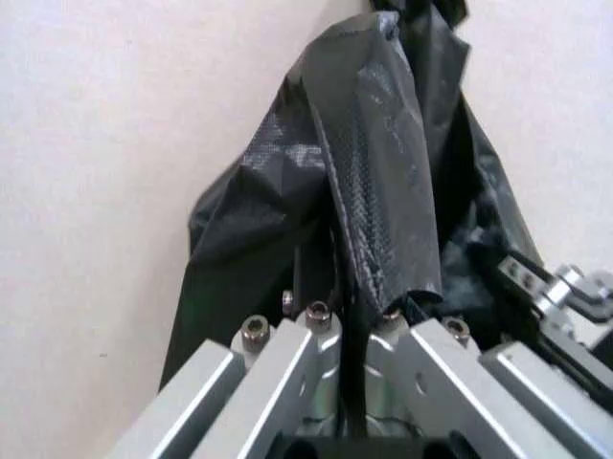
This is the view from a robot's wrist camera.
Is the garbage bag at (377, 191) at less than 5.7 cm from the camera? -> no
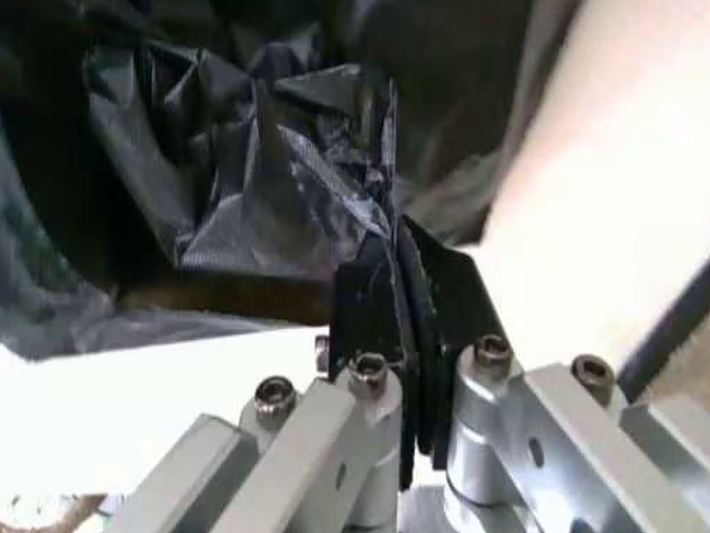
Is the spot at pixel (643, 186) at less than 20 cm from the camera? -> no
